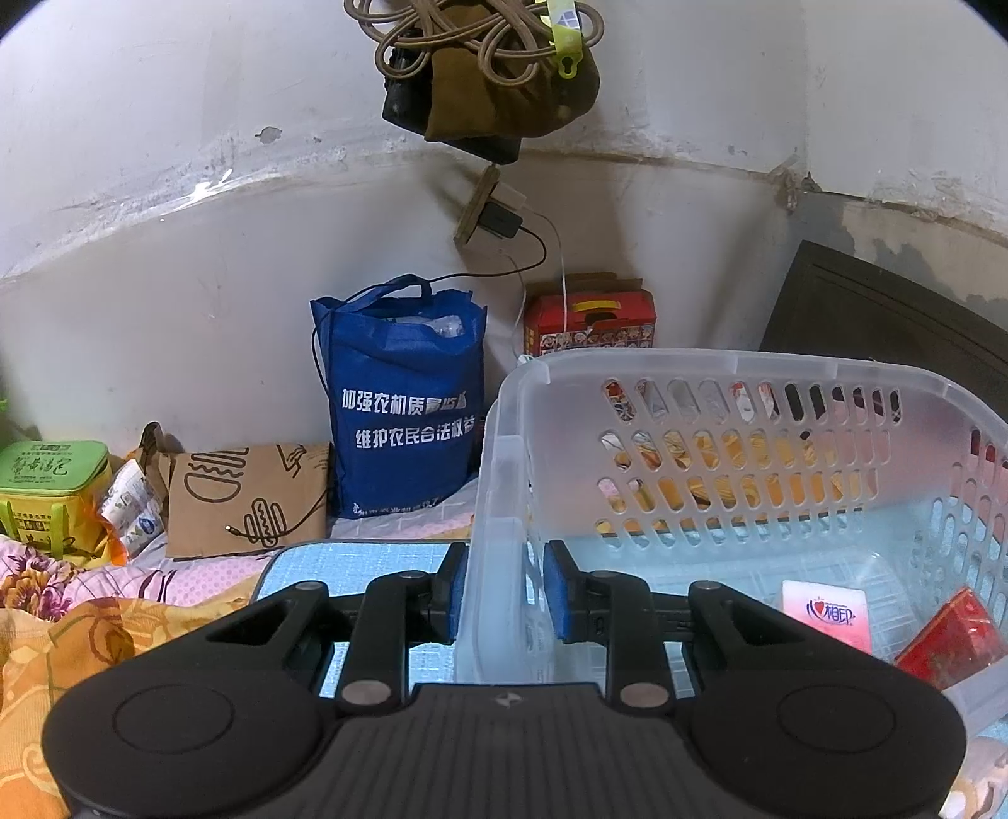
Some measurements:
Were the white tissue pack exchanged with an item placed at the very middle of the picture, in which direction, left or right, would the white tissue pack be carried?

left

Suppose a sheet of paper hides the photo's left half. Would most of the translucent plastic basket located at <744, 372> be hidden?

no

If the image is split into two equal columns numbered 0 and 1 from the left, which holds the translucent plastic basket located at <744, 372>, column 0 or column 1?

column 1

